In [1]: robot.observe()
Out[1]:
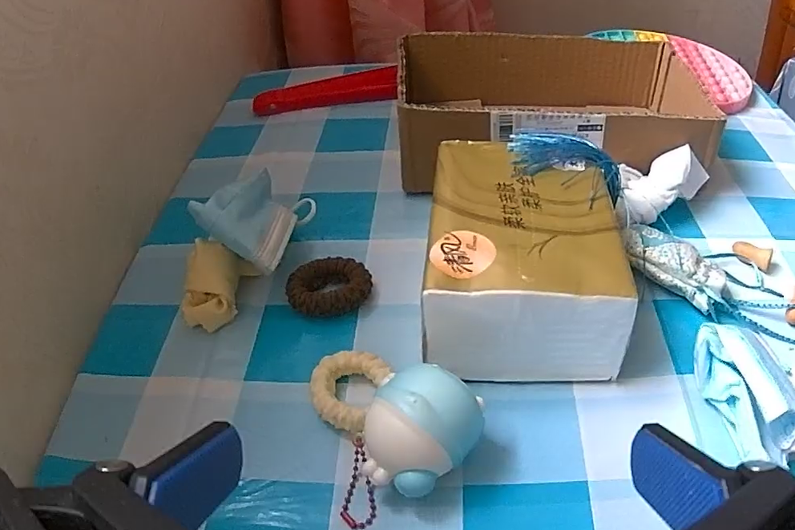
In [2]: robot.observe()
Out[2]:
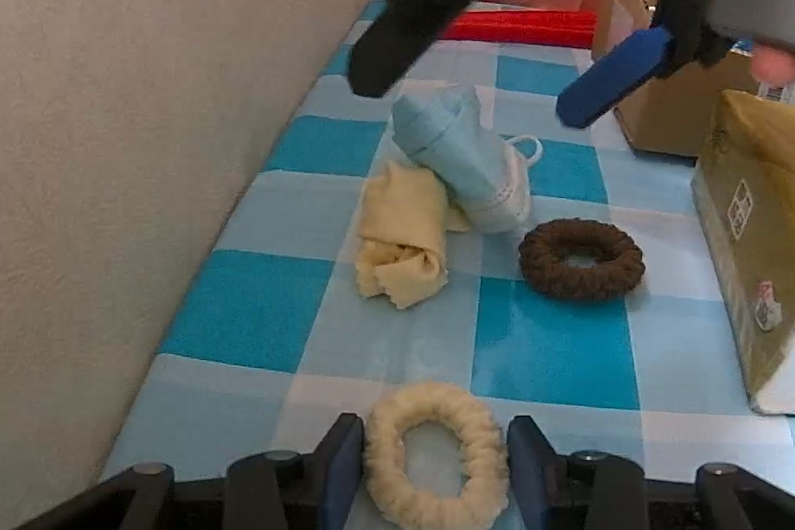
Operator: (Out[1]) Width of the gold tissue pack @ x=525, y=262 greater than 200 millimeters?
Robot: No
